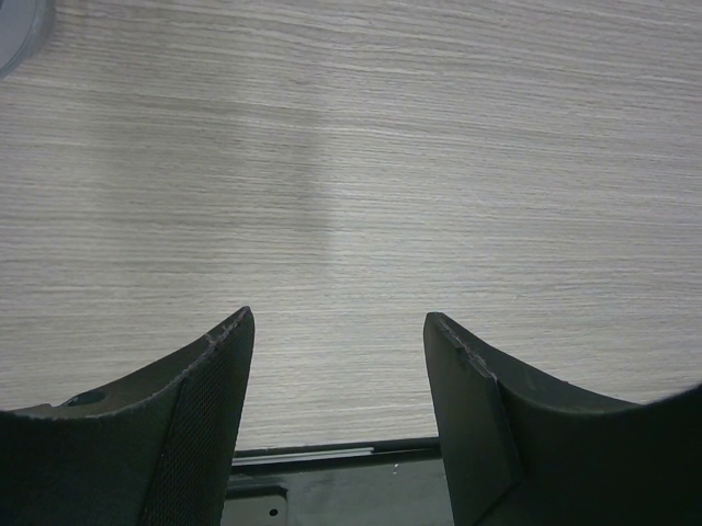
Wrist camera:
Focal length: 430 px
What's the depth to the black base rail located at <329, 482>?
325mm
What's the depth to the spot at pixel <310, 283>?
283mm
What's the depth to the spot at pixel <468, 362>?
96mm
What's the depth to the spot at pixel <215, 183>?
255mm
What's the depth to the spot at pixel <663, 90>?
308mm
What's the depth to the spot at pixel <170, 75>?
236mm
